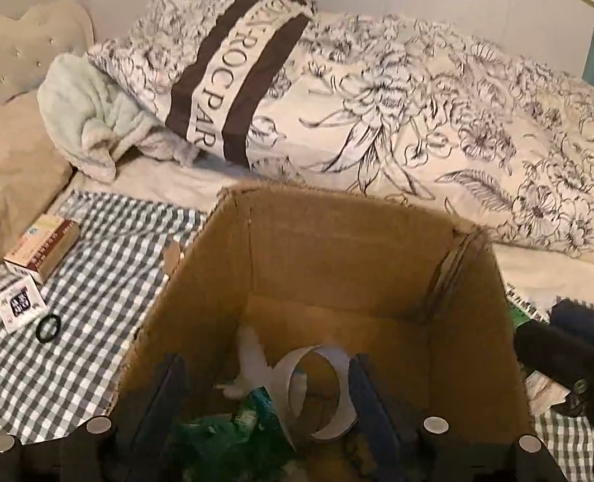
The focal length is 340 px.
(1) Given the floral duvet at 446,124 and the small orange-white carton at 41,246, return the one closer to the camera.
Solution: the small orange-white carton
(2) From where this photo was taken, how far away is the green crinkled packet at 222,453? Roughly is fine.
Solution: Maybe 176 mm.
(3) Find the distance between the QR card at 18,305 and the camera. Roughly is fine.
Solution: It's about 322 mm away.
